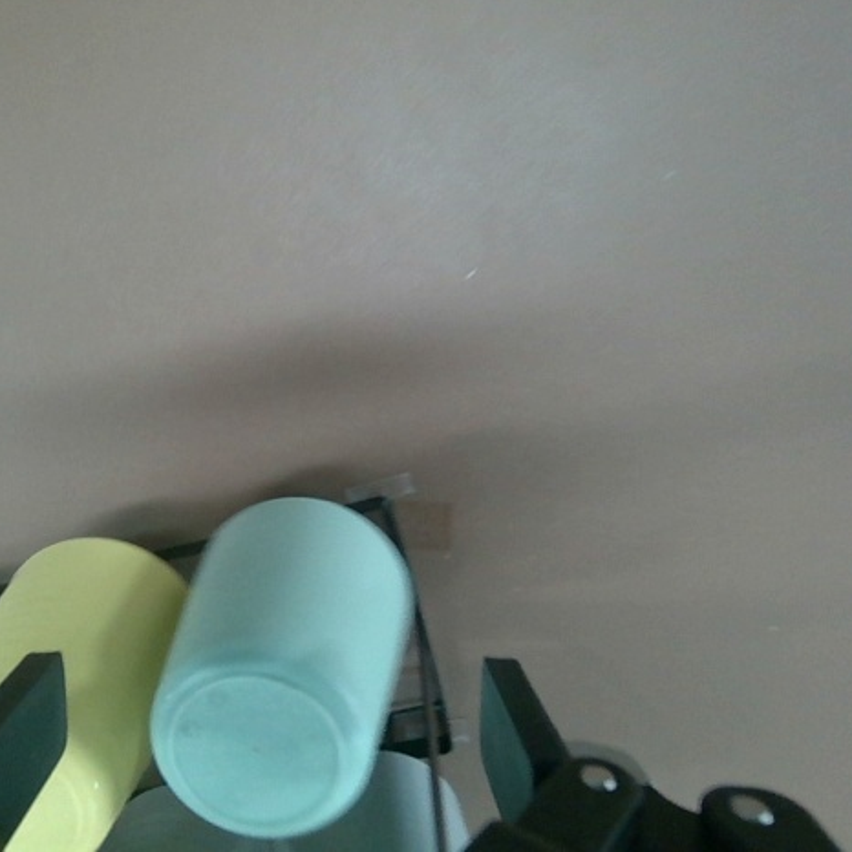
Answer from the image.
Operator: Which way and how far, on each of its three axes, should the hand travel to reach the mint green cup, in centimetres? Positive means right and down and forward.
Robot: (-0.1, +0.8, +1.3)
